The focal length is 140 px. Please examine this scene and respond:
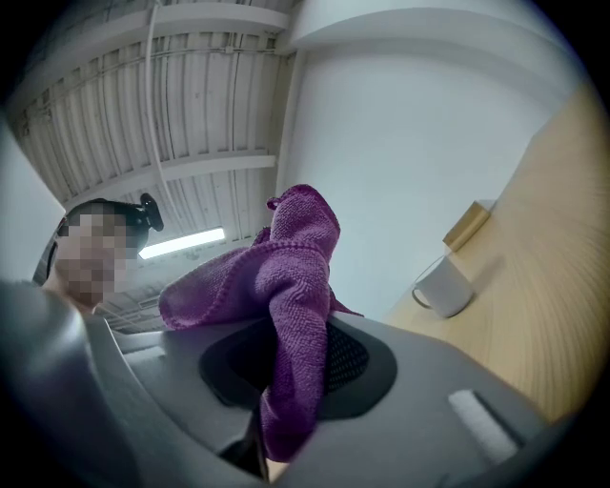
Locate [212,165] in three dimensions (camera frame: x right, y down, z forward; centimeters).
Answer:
(-100.6, -81.9, 131.7)

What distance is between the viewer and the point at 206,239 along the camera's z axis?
1.641 m

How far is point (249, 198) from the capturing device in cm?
218.1

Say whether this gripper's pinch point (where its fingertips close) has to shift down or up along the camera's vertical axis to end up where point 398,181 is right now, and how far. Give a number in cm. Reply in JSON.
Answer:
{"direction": "up", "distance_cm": 39.4}

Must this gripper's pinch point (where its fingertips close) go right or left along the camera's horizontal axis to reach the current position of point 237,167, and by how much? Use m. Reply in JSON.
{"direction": "left", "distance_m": 0.766}

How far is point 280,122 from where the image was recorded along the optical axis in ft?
4.346

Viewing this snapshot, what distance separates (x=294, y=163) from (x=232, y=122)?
0.902m

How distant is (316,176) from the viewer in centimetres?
130.6

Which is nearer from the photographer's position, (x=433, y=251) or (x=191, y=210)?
(x=433, y=251)

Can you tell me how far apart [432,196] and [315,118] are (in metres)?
1.151

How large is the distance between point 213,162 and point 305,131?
1028 millimetres

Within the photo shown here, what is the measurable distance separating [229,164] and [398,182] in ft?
5.391

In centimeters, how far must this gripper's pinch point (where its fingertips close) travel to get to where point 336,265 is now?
138.5

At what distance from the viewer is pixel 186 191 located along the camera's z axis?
1.546 meters

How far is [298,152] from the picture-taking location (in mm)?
1414

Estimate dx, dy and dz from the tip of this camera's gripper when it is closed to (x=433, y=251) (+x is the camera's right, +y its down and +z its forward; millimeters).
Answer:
(717, 6, 536)

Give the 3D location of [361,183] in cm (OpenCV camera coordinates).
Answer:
(40.3, -40.1, 94.1)

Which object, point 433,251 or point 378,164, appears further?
point 378,164

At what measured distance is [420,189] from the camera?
2.047 feet

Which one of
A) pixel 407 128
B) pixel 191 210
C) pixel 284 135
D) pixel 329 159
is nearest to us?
pixel 407 128

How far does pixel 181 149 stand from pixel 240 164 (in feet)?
2.438

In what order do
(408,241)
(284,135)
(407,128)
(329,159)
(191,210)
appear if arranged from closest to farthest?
1. (407,128)
2. (408,241)
3. (329,159)
4. (284,135)
5. (191,210)

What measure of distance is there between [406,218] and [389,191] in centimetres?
19.7

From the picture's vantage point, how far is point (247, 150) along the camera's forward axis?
5.326ft

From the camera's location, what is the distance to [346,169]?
3.304 feet

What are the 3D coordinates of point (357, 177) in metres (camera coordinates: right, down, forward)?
(0.381, -0.448, 0.951)

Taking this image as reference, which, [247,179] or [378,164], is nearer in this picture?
[378,164]
